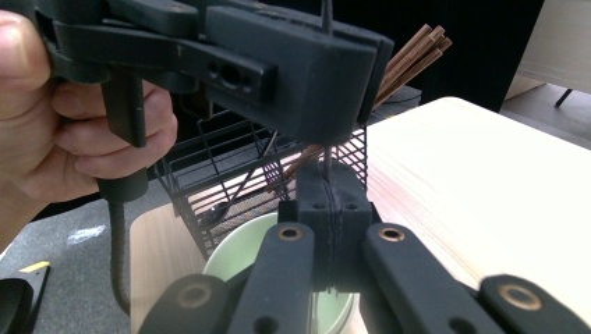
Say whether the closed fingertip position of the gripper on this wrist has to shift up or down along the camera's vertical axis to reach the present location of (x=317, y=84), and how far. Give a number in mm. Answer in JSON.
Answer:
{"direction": "up", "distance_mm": 22}

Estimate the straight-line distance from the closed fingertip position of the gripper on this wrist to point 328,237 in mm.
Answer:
26

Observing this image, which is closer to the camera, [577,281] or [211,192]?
[577,281]

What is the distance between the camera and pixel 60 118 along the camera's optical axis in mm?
115

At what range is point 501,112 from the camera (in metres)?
1.677

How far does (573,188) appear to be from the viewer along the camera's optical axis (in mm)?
359

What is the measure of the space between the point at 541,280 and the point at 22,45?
0.385 meters

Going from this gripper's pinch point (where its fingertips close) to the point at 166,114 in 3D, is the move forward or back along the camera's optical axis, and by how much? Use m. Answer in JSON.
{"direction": "forward", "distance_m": 0.028}

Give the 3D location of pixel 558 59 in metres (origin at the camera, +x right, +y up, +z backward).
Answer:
(1.146, 0.465, -1.307)

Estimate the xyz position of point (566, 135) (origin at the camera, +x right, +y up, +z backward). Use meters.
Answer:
(1.299, 0.144, -1.435)

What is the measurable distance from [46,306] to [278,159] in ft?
4.290

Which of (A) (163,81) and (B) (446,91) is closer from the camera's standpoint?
(A) (163,81)

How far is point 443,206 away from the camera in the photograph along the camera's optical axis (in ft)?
1.201

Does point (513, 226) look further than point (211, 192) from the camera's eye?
No

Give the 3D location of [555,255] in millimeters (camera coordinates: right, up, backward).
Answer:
(257, -89, -296)

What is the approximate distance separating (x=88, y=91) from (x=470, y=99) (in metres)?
1.450

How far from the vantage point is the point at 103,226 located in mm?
1386

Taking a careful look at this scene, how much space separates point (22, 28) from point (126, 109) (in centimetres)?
2.9

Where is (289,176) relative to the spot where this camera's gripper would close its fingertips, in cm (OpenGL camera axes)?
(-1.5, -0.6, -24.4)

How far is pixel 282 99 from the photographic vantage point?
6.0cm

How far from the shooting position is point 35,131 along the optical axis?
0.339 ft

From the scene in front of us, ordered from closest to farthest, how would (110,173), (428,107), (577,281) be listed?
(110,173) < (577,281) < (428,107)

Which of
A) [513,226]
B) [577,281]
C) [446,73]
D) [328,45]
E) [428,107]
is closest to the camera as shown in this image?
[328,45]

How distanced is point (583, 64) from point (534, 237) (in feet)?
4.608

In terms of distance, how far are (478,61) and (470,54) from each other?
0.044 m

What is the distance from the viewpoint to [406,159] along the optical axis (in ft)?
1.469

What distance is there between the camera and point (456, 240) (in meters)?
0.327
